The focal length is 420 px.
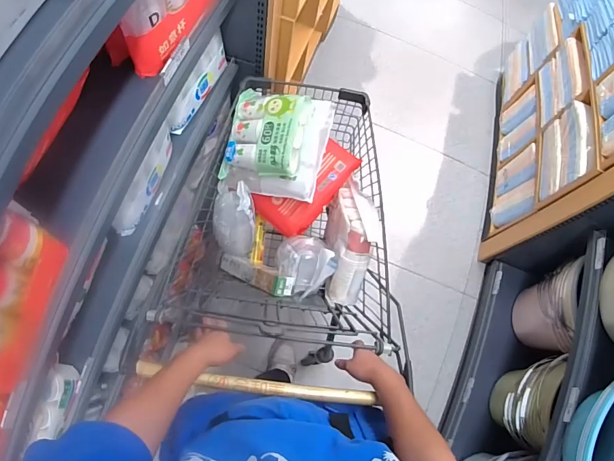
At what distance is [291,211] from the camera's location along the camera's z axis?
1.158 metres

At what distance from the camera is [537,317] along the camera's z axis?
1.473 meters

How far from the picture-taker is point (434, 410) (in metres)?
1.668

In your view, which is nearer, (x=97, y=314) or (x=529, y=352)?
(x=97, y=314)

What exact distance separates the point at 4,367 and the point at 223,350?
38.1cm

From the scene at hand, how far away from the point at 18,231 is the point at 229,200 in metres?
0.662

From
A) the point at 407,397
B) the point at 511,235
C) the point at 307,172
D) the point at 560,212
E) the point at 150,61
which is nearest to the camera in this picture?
the point at 407,397

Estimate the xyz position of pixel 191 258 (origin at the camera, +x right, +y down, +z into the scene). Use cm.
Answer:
(-40.2, 9.8, 142.1)

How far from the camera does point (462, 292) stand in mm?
1832

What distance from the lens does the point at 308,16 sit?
1424mm

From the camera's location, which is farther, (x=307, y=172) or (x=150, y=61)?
(x=307, y=172)

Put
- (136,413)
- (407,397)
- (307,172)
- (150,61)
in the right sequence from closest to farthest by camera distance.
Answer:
1. (136,413)
2. (407,397)
3. (150,61)
4. (307,172)

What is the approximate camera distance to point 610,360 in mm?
982

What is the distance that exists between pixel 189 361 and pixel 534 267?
1.491m

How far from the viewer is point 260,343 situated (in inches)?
63.14

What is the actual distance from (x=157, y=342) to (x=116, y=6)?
1.141 meters

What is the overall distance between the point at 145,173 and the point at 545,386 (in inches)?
54.74

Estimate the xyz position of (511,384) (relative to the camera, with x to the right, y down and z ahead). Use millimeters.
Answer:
(803, 577, 1398)

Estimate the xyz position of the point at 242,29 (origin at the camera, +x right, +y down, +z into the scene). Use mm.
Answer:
(-156, -530, 1007)

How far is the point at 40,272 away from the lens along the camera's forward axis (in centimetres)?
54.3

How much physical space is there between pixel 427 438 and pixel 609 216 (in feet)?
3.445

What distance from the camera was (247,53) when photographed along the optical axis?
3.623 ft

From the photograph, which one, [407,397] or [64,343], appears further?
[64,343]
